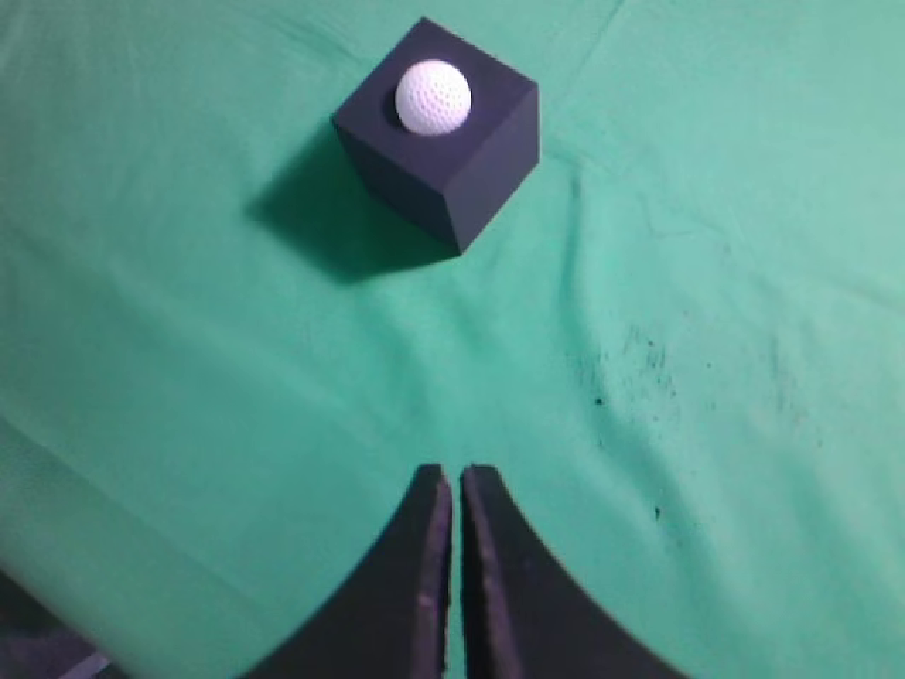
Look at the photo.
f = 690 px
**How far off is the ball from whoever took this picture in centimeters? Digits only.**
35.6

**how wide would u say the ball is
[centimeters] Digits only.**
4.0

